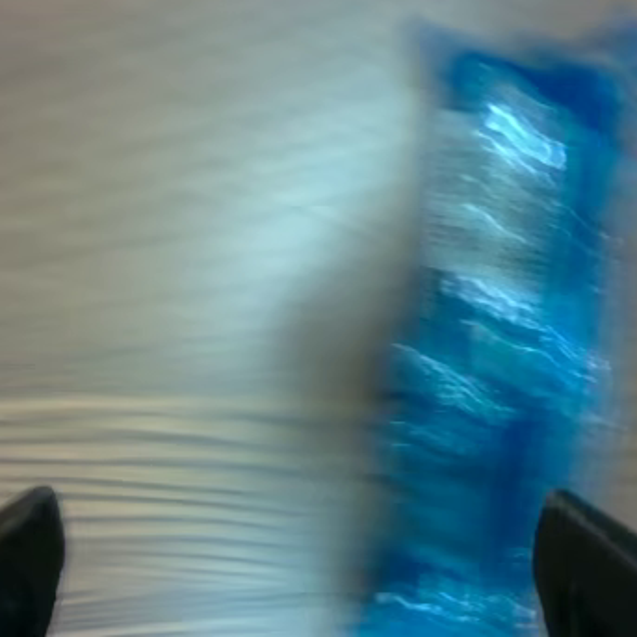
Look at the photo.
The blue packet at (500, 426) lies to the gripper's right.
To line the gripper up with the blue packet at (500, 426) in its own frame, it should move 2.5 inches right and 1.6 inches down.
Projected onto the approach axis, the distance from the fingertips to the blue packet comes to 3.2 inches.
